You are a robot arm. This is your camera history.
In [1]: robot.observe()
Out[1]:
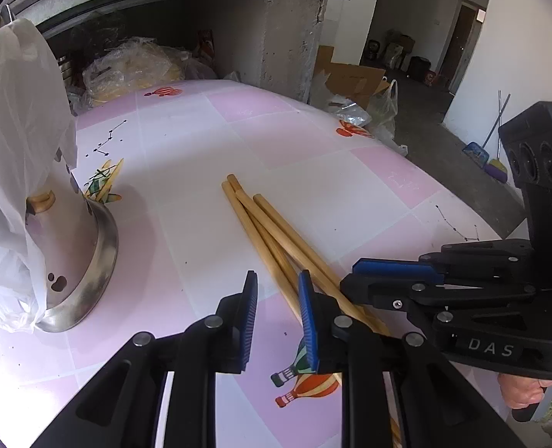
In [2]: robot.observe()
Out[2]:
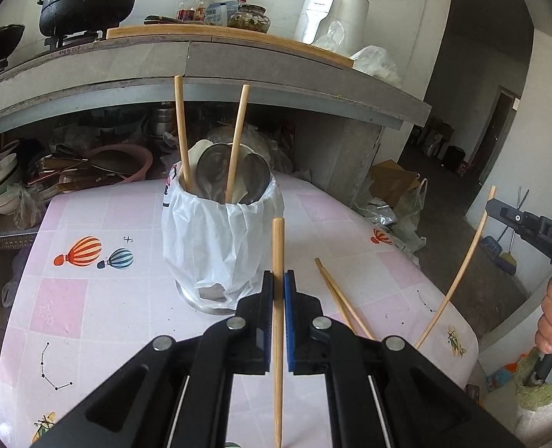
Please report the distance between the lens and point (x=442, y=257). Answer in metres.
1.342
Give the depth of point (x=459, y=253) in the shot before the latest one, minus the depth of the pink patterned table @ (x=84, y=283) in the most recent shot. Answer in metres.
-0.132
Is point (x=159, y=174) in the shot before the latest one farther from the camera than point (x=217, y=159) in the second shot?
no
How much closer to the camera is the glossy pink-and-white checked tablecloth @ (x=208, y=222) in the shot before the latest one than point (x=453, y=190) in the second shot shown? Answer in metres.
2.396
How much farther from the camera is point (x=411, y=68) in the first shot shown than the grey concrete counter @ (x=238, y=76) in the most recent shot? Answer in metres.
2.643
